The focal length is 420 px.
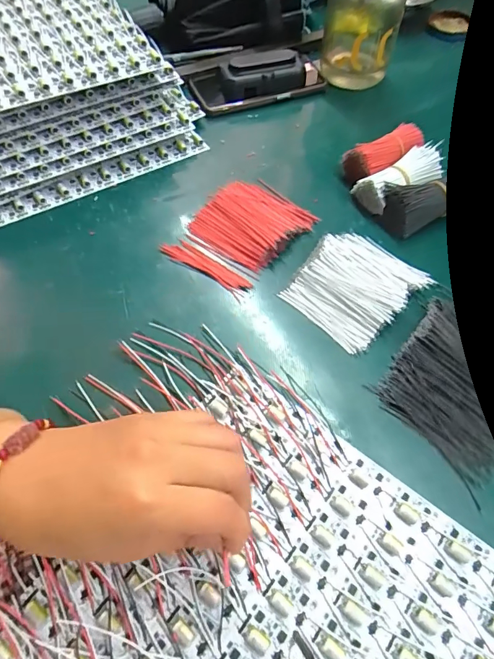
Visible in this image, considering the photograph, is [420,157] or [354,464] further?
[420,157]

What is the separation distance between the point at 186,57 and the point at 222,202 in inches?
11.24

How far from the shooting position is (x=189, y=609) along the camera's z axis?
244 millimetres

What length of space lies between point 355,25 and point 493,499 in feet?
2.027

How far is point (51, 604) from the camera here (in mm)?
244

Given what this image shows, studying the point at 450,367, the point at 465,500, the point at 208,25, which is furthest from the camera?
the point at 208,25

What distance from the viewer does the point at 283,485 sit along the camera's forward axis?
283mm

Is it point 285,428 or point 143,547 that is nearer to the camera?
point 143,547

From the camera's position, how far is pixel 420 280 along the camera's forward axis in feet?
1.227

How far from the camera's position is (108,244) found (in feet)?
1.307

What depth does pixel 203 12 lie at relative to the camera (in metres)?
0.541

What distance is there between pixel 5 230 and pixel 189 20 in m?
0.364

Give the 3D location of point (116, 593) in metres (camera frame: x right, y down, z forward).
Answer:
(-0.076, 0.154, 0.247)

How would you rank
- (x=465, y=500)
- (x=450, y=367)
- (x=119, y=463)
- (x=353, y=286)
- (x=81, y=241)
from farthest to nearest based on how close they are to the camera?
(x=81, y=241) > (x=353, y=286) > (x=450, y=367) > (x=465, y=500) > (x=119, y=463)

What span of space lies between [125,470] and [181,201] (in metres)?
0.312

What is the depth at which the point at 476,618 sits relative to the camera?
246 mm

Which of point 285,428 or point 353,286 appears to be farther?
point 353,286

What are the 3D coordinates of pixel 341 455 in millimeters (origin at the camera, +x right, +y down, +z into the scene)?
(66, 88, 296)

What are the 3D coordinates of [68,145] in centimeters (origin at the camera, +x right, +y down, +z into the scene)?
(-17.9, -18.4, 42.3)

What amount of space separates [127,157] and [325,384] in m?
0.319

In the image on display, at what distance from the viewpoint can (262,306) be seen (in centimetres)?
36.6

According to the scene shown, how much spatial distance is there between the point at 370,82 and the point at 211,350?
436 mm

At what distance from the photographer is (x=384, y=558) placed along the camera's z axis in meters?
0.261
